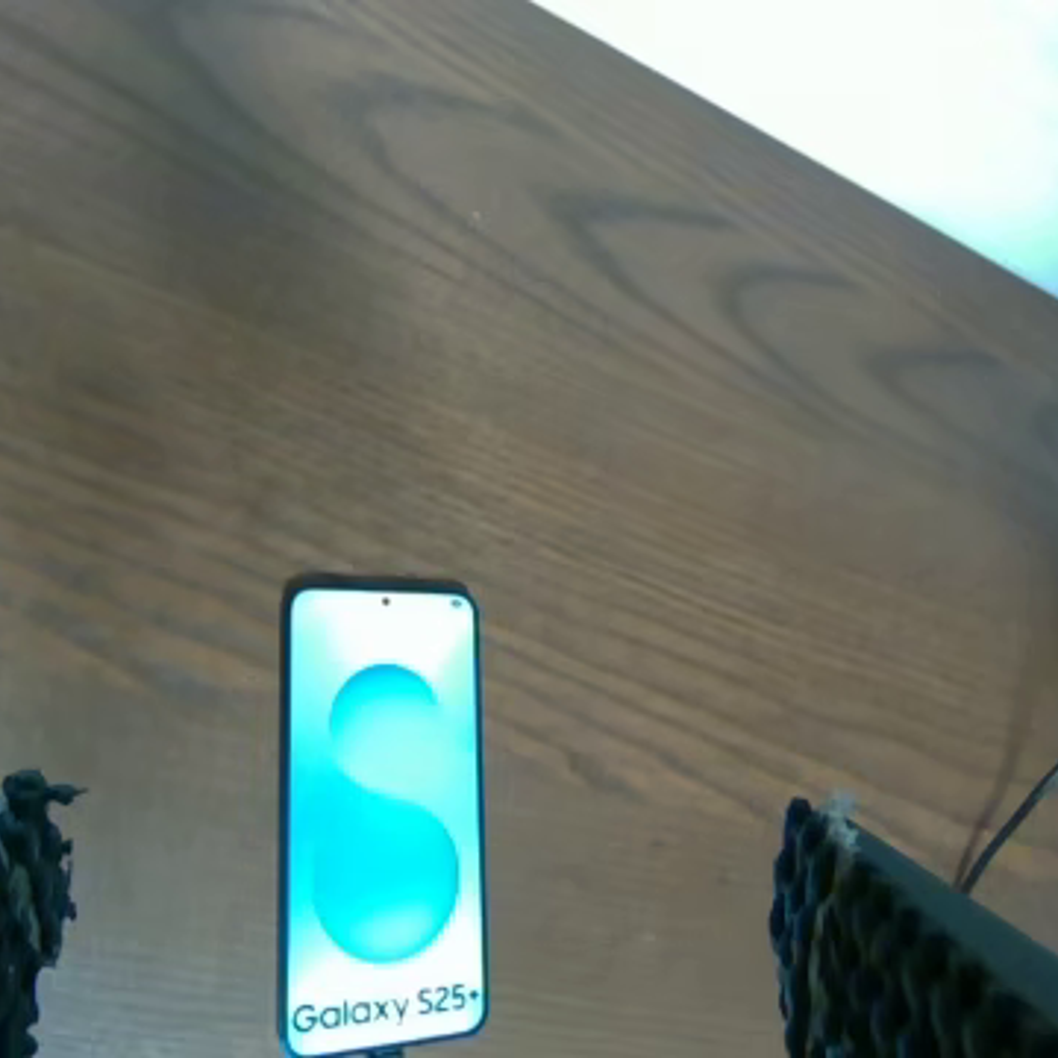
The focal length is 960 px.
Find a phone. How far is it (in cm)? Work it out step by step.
Position in the image: (383, 762)
Endpoints: (280, 815), (480, 815)
Size in pixels = 480 - 280 = 200 px
Actual size ≈ 7.4 cm
Distance from the camera = focal length · actual size / size in pixels = 960 · 7.4 / 200 = 35.5 cm
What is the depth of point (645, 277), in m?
0.444
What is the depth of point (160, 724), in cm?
31.7
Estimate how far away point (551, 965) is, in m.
0.358
